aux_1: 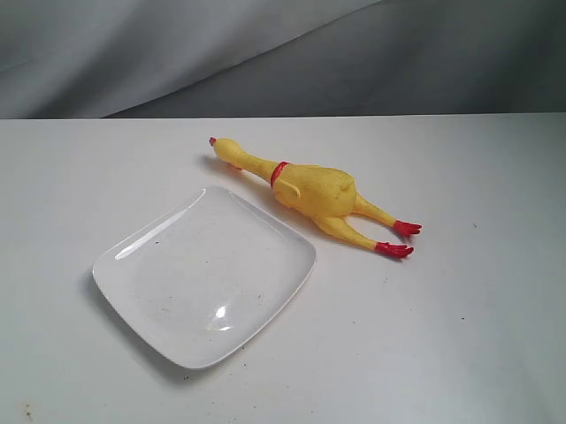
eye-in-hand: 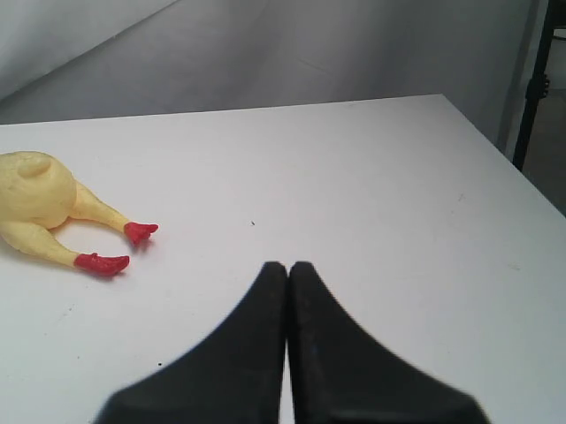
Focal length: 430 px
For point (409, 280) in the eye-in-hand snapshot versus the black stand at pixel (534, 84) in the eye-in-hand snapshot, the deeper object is the black stand at pixel (534, 84) in the eye-in-hand snapshot.
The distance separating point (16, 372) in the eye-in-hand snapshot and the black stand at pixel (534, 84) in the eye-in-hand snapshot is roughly 97.2 cm.
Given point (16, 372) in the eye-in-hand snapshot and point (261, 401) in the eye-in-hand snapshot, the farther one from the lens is point (16, 372) in the eye-in-hand snapshot.
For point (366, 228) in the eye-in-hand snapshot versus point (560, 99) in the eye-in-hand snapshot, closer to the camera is point (366, 228) in the eye-in-hand snapshot.
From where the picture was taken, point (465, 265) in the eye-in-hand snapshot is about 37.8 cm away.
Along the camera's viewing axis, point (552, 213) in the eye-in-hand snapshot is 43.3 cm out.
